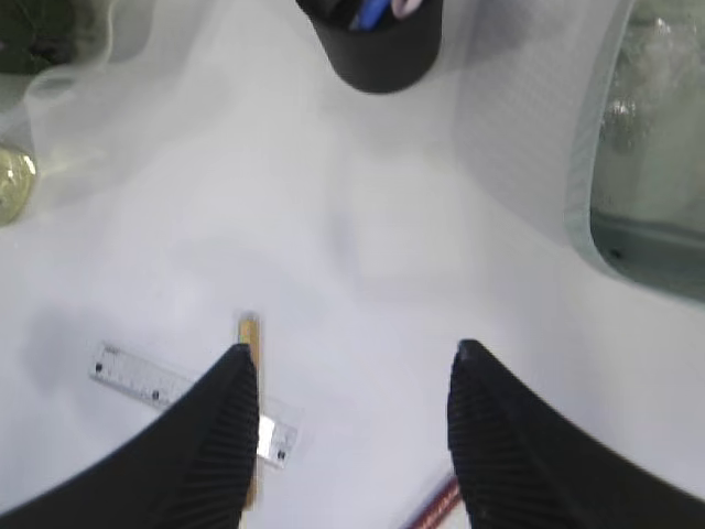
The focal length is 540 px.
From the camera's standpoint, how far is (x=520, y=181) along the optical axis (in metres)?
0.357

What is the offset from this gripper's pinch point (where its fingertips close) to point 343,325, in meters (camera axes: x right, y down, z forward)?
(-0.007, 0.031, 0.248)

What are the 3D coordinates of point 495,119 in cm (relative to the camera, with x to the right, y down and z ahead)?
(9.3, -8.2, 36.1)

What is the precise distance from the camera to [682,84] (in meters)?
0.331

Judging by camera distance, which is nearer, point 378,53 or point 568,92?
point 378,53

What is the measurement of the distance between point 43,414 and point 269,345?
0.584ft

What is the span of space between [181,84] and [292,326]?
0.635ft

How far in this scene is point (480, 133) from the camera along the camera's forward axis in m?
0.362

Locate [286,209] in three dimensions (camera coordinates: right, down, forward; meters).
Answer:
(-0.048, -0.023, 0.379)

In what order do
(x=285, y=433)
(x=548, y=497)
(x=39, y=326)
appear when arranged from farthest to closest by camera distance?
(x=39, y=326)
(x=285, y=433)
(x=548, y=497)

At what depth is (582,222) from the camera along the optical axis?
10.59 inches

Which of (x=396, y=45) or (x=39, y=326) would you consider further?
(x=39, y=326)

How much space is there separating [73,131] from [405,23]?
27.2 centimetres

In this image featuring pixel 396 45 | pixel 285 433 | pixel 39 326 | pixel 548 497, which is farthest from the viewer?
pixel 39 326

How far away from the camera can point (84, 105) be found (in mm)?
406

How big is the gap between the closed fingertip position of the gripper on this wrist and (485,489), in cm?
4.0

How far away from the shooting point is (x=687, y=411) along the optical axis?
0.337 metres

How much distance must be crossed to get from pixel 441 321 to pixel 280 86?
19.8 centimetres

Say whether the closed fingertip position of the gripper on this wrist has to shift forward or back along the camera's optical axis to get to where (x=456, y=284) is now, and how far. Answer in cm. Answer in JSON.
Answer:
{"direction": "forward", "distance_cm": 23.9}

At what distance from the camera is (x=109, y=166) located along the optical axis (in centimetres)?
40.1

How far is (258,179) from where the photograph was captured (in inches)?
15.09

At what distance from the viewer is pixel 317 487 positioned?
0.367 m

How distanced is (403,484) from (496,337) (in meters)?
0.115

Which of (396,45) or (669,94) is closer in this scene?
(396,45)

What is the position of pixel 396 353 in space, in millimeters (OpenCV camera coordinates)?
(28, 74, 364)

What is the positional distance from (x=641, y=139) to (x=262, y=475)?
1.087ft

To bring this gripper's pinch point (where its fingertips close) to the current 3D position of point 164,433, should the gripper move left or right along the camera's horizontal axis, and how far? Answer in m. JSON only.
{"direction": "left", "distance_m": 0.027}
